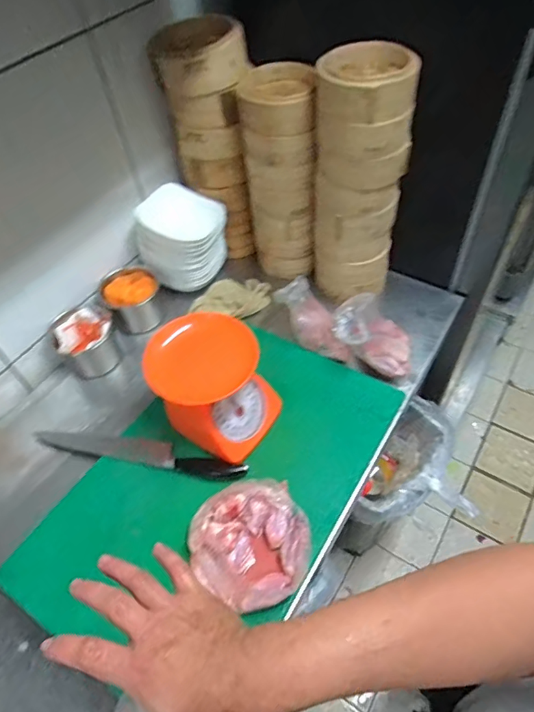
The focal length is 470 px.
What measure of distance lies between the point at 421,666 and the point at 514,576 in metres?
0.10

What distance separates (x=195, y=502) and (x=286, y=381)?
0.956ft

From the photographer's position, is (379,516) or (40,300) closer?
(40,300)

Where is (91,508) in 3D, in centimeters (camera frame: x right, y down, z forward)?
(-29.3, 25.5, 78.6)

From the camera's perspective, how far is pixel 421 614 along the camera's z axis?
1.224 ft

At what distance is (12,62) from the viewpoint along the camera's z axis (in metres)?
0.74

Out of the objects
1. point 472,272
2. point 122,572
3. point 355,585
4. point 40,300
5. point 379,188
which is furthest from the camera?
point 355,585

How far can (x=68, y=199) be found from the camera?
89.2 cm

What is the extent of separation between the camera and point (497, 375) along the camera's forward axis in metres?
2.15

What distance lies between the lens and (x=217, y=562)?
68.4 cm

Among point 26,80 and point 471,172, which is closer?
point 26,80

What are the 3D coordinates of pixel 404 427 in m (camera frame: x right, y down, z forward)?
(0.370, 0.193, 1.268)

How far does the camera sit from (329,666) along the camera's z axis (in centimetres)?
36.3

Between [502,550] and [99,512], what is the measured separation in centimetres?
62.3

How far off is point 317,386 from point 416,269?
417 millimetres

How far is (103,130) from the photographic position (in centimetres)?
89.0

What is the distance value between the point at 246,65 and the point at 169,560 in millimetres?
880

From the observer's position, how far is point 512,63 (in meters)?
0.71

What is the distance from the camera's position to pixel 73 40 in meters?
0.78

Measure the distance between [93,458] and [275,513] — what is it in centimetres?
35.1

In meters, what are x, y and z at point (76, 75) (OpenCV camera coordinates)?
(-0.326, -0.479, 0.806)

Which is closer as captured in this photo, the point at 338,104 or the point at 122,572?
the point at 122,572

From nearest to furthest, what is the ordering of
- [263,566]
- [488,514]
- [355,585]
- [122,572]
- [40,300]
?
[122,572] < [263,566] < [40,300] < [355,585] < [488,514]
